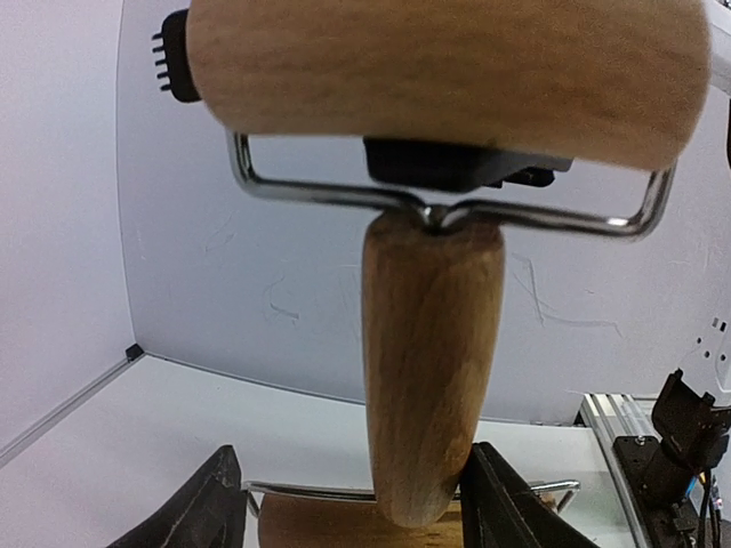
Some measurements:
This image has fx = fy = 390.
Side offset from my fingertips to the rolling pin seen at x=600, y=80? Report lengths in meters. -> For the rolling pin seen at x=600, y=80: 0.025 m right.
